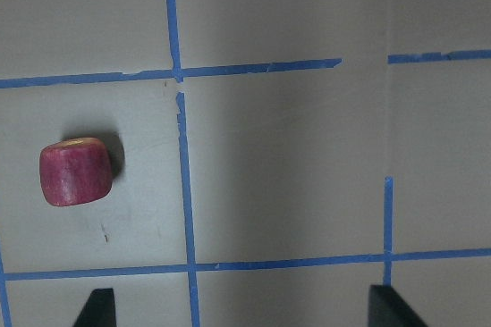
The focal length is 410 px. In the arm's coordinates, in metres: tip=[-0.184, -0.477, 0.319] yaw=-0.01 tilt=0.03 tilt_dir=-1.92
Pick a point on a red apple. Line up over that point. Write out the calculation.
Red apple: at (76, 176)
Where the gripper would land: (222, 155)
Gap right in the image ≈ -0.151 m
Gap up in the image ≈ -0.008 m
Image right, in the arm's axes = (cos(yaw), sin(yaw)) = (cos(-0.01), sin(-0.01)) = (1.000, -0.010)
Image up, in the arm's axes = (-sin(yaw), cos(yaw)) = (0.010, 1.000)
Move = gap right × image right + gap up × image up = -0.151 × (1.000, -0.010) + (-0.008) × (0.010, 1.000) = (-0.151, -0.006) m
New position = tip + move = (-0.184, -0.477) + (-0.151, -0.006) = (-0.335, -0.483) m
Length of the move = √((-0.151)² + (-0.006)²) = 0.151 m
Lined up already (within 0.02 m)? 0.151 ≥ 0.02, so no
